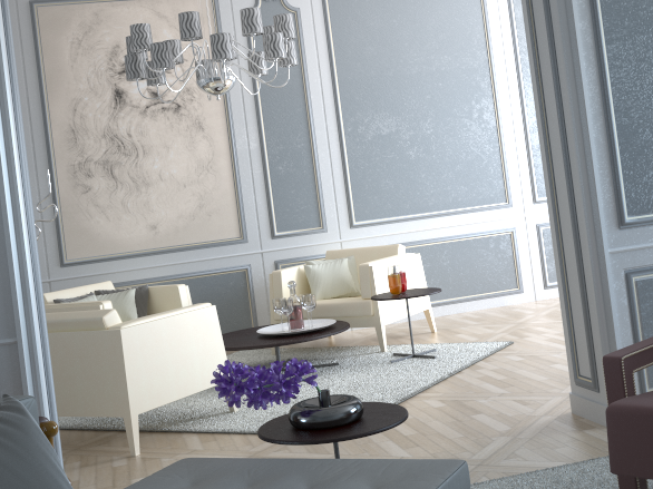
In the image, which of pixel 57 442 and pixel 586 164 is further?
pixel 586 164

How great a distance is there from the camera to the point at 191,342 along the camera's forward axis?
4.70 metres

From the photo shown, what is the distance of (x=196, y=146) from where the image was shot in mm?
7007

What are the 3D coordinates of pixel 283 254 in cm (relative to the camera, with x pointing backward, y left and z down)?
(-716, 31, 7)

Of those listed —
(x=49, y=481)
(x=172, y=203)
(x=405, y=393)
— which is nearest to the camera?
(x=49, y=481)

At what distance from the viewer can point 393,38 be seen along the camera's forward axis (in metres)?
7.31

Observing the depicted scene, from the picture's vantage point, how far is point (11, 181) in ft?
10.7

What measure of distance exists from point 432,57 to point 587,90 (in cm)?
377

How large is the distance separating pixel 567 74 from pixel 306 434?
1.86 meters

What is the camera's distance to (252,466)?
2474 mm

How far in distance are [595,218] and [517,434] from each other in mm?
883

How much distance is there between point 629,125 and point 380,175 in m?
3.64

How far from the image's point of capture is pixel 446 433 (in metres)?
4.00

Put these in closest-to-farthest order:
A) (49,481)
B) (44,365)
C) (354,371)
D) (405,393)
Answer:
1. (49,481)
2. (44,365)
3. (405,393)
4. (354,371)

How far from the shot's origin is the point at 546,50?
3834 mm

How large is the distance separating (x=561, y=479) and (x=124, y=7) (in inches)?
193

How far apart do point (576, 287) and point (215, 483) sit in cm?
200

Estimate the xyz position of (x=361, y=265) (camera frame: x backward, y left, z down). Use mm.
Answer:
(-6147, -218, 129)

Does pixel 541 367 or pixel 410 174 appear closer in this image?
pixel 541 367

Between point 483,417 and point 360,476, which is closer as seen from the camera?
point 360,476

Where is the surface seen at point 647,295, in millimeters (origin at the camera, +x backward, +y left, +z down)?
(-3779, -1231, 196)

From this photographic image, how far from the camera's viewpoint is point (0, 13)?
3.26 m

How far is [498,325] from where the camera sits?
662 cm
